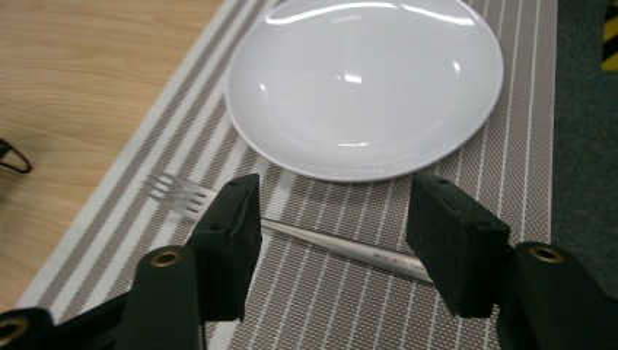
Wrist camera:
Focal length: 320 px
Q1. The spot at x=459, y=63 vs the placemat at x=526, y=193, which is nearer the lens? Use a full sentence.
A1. Out of the spot at x=459, y=63 and the placemat at x=526, y=193, closest to the camera is the placemat at x=526, y=193.

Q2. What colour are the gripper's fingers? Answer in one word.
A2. Black

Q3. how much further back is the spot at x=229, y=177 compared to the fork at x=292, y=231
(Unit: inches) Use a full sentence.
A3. Along the optical axis, the spot at x=229, y=177 is offset behind the fork at x=292, y=231 by 1.2 in.

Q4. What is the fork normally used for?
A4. picking up and eating food

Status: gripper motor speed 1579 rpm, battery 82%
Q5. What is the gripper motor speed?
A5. 1579 rpm

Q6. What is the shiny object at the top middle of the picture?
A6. It is a white plate.

